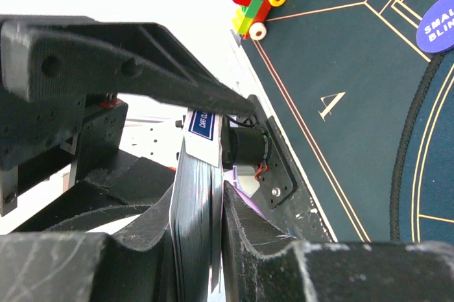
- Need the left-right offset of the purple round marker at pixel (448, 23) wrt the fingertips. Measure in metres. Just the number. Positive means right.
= 0.200
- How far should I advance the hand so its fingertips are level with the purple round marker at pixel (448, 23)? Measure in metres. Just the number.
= 0.149
